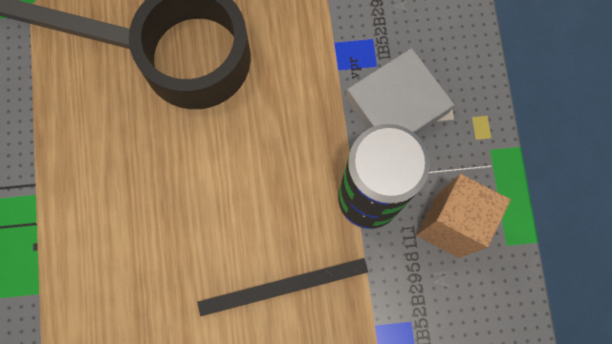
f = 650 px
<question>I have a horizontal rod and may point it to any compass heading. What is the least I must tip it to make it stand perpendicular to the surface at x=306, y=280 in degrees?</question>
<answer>90°</answer>
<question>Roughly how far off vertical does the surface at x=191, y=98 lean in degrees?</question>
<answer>0°</answer>
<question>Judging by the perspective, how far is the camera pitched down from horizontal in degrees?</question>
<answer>77°</answer>
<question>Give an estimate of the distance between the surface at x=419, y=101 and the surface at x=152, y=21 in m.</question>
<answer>0.235 meters</answer>
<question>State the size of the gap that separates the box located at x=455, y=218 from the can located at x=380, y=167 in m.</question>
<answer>0.022 meters</answer>
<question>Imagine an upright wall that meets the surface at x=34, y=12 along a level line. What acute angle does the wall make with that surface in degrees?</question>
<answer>90°</answer>
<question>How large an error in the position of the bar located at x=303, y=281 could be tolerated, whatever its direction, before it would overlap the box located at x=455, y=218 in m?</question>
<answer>0.048 meters</answer>
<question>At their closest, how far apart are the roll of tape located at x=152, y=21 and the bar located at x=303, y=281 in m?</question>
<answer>0.160 meters</answer>
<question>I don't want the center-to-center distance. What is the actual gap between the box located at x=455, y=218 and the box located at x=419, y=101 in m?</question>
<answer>0.053 meters</answer>
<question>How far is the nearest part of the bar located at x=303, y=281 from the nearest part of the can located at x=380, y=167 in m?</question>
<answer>0.024 meters</answer>
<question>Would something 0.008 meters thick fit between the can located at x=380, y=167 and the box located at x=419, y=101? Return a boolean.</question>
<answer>true</answer>
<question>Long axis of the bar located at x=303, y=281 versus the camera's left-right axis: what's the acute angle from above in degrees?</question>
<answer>15°</answer>
